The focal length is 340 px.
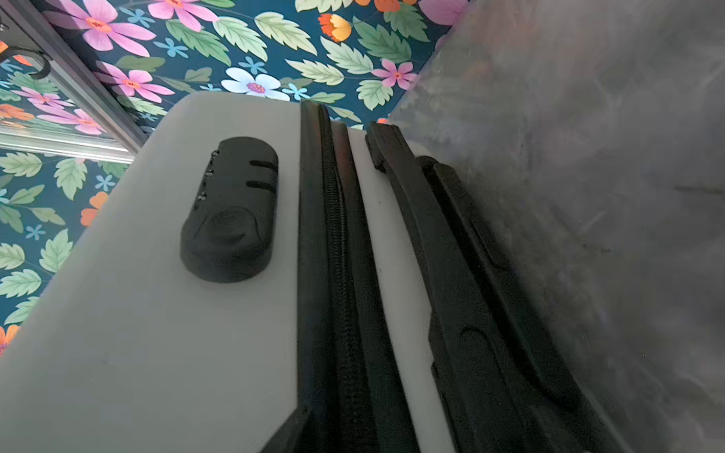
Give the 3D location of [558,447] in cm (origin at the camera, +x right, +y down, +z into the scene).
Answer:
(4.1, 4.3, 6.6)

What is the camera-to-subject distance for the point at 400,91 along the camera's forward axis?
0.472m

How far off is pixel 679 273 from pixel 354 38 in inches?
14.67

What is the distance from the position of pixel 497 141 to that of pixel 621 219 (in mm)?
105

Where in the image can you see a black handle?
(477, 313)

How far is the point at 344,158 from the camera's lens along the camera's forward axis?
187 mm

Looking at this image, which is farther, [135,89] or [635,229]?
[135,89]

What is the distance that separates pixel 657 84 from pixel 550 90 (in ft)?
0.203

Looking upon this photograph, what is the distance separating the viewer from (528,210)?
18.5 cm

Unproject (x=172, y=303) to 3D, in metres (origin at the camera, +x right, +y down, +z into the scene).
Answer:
(-0.055, 0.021, 0.112)

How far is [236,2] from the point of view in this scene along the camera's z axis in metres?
0.371

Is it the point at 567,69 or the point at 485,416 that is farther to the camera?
the point at 567,69

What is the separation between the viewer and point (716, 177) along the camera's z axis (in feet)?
0.318

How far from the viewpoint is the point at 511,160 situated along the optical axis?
20.4 centimetres

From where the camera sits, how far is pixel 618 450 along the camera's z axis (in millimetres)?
122

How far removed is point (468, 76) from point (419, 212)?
17.6 cm

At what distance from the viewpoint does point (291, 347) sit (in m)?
0.102

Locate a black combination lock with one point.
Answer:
[229,210]

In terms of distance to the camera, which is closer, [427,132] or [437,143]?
[437,143]
